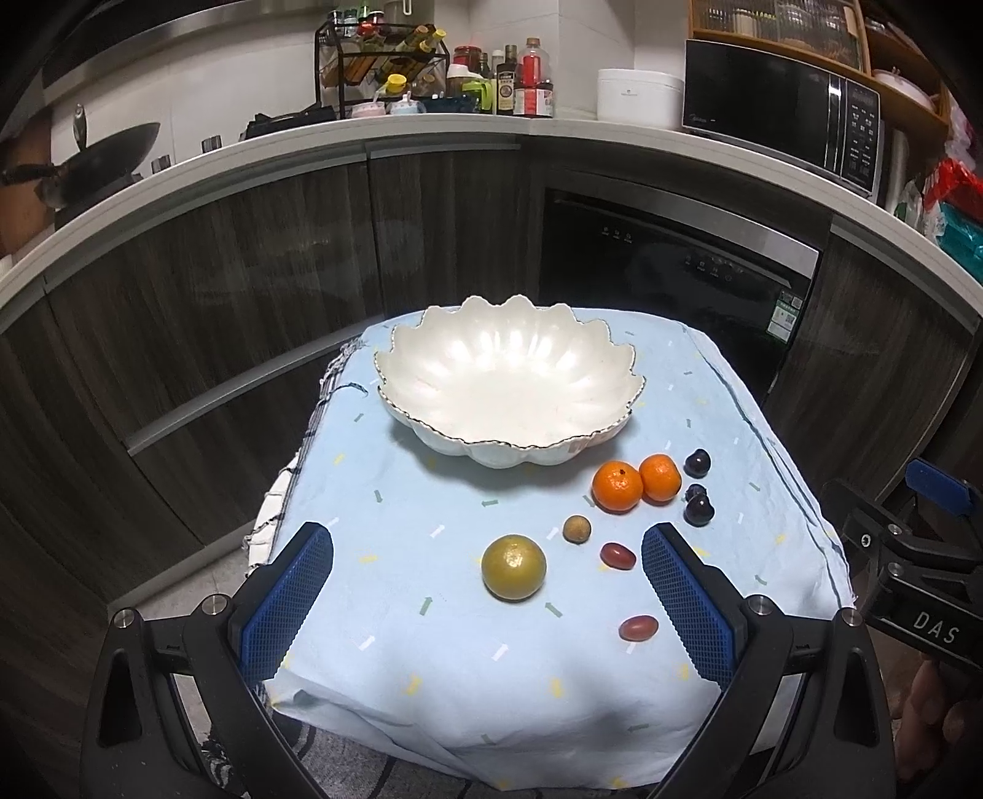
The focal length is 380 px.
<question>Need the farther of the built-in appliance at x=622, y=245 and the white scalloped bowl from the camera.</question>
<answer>The built-in appliance.</answer>
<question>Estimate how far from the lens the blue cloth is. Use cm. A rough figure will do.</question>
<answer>22 cm.</answer>
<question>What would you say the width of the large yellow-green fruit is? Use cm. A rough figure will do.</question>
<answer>5 cm.</answer>
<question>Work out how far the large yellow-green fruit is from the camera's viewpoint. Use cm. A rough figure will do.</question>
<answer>24 cm.</answer>
